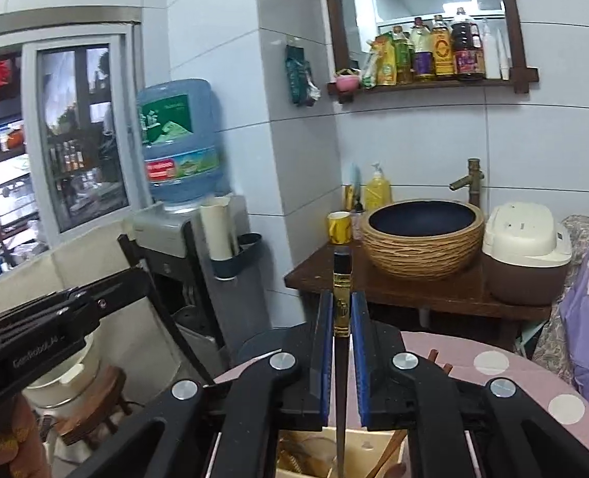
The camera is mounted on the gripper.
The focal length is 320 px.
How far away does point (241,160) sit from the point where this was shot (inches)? Roughly 40.6 in
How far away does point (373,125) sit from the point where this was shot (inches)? Roughly 44.6 in
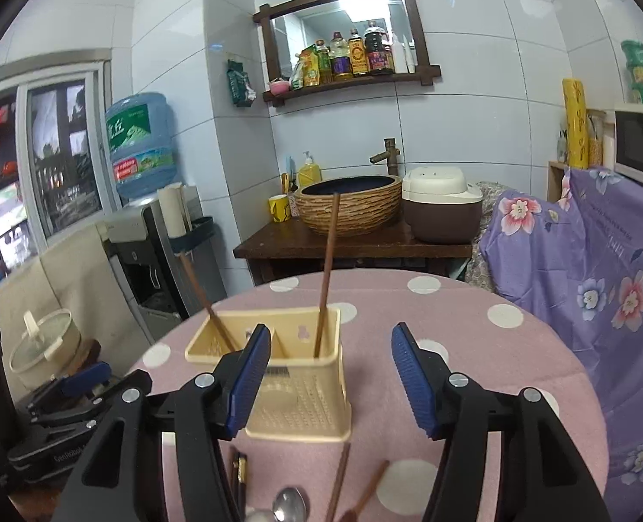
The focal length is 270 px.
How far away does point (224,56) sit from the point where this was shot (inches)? Roughly 30.2 in
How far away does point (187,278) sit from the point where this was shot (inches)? Roughly 36.3 in
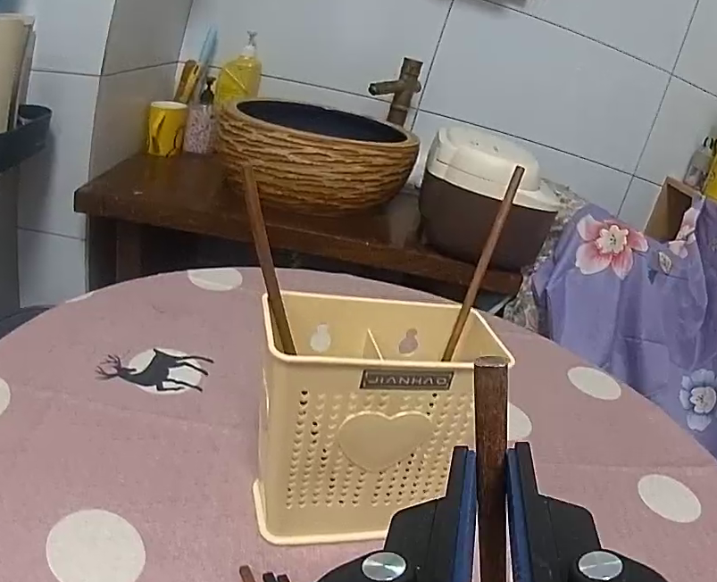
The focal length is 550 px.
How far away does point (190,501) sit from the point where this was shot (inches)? Roughly 14.2 in
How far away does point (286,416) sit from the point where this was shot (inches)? Roughly 11.5 in
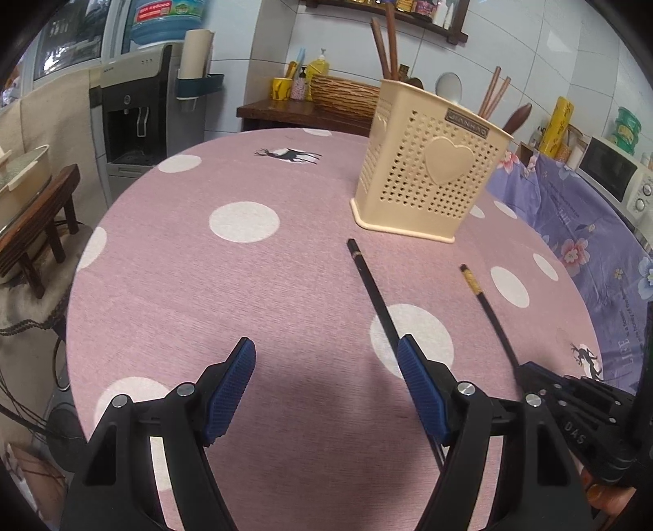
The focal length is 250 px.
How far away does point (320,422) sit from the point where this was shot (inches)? Roughly 4.9 in
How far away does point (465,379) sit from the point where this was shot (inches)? Roughly 6.2 in
